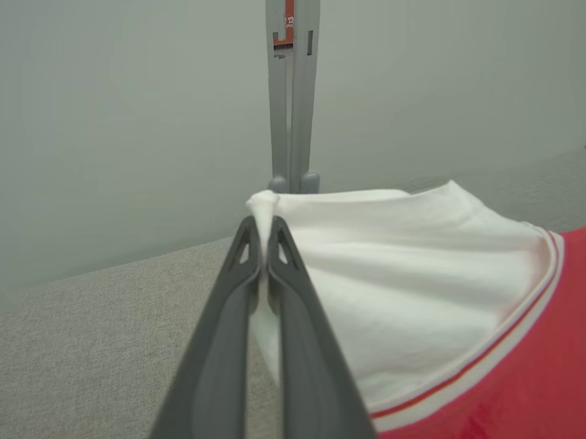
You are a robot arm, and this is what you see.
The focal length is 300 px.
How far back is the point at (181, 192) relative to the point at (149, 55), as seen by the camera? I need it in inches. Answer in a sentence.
The point at (181, 192) is more remote from the camera than the point at (149, 55) by 6.4 in.

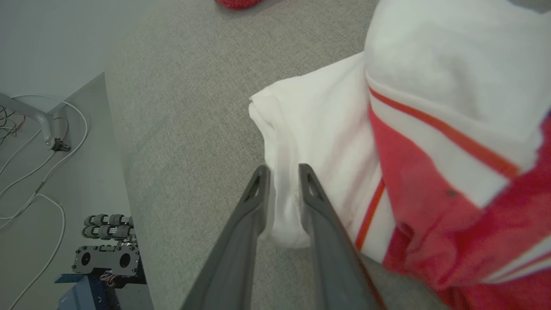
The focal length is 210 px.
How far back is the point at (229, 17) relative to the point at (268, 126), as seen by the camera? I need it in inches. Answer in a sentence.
The point at (229, 17) is more remote from the camera than the point at (268, 126) by 3.8 in.

